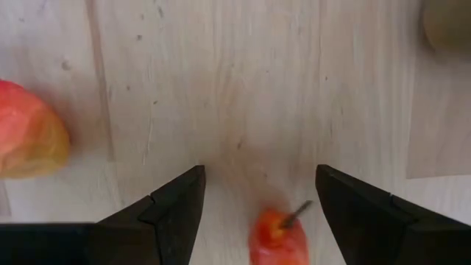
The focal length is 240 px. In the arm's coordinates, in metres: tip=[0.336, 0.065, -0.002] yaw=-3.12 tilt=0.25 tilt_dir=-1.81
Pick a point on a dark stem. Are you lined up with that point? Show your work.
Dark stem: at (288, 221)
Where the gripper would land: (258, 172)
Gap right in the picture ≈ 0.013 m
Gap up in the picture ≈ -0.021 m
Picture right, in the arm's axes = (cos(yaw), sin(yaw)) = (cos(-3.12), sin(-3.12)) = (-1.000, -0.022)
Picture up, in the arm's axes = (-sin(yaw), cos(yaw)) = (0.022, -1.000)
Move = gap right · picture right + gap up · picture up = 0.013 · (-1.000, -0.022) + (-0.021) · (0.022, -1.000) = (-0.013, 0.021) m
Target = tip + move = (0.336, 0.065) + (-0.013, 0.021) = (0.323, 0.086) m
Length of the move = √((-0.013)² + 0.021²) = 0.025 m
Lined up (within 0.02 m)? 0.025 ≥ 0.02, so no
